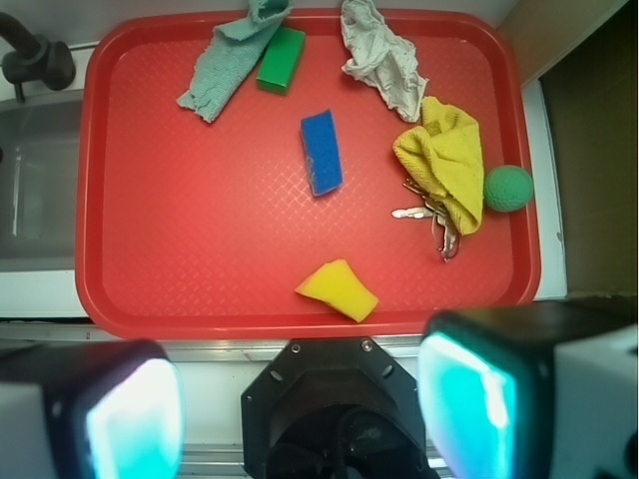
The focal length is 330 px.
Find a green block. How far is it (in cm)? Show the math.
Location: (281, 60)
Edges: (265, 53), (296, 66)
Span in the image = √((296 - 265)² + (66 - 53)²) = 34 px
Real span ≈ 3.1 cm
Distance = focal length × real span / span in the image = 330 × 3.1 / 34 = 30.1 cm
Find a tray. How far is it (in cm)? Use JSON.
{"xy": [201, 249], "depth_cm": 28.5}
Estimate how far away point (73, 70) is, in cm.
29.5
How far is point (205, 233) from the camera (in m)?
0.29
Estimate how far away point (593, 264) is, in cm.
27.2
